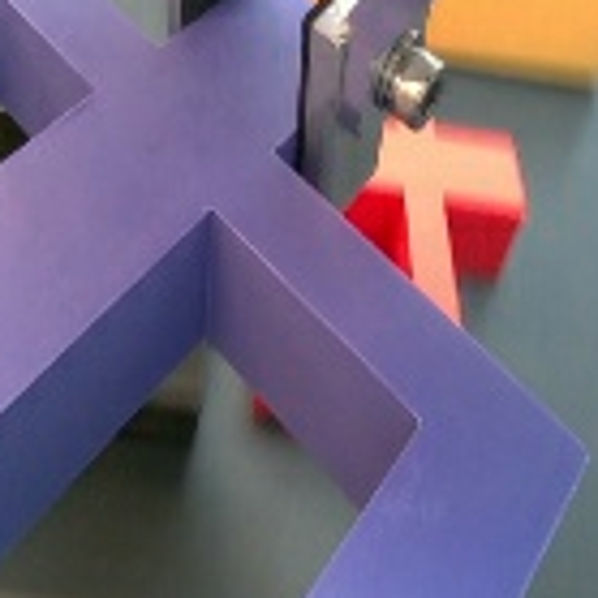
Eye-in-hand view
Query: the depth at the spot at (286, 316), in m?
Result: 0.117 m.
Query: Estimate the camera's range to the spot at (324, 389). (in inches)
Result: 4.7 in.
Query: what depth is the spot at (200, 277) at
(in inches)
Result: 4.9 in.
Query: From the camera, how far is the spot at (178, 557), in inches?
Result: 8.2 in.
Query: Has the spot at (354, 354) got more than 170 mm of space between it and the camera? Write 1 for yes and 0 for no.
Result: 0
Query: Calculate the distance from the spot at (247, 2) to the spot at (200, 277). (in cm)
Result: 5.2 cm.
